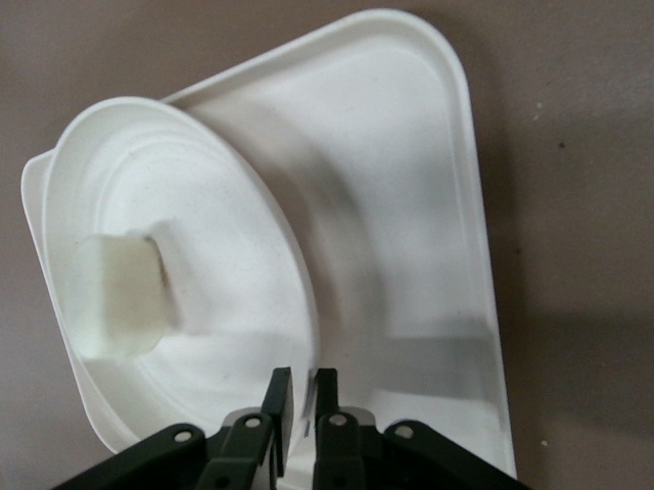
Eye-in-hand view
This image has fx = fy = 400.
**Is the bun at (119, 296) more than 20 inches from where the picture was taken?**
No.

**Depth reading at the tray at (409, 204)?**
The camera is 5.8 inches from the tray at (409, 204).

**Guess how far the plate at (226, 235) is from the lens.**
Close to 7.1 inches.

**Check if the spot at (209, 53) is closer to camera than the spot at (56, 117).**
Yes.

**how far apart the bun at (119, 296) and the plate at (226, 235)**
Straight line: 2.5 inches.

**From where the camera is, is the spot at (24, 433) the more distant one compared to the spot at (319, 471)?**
Yes.

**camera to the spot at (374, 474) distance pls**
About 4.2 inches from the camera.

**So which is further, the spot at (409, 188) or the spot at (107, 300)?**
The spot at (107, 300) is further away.

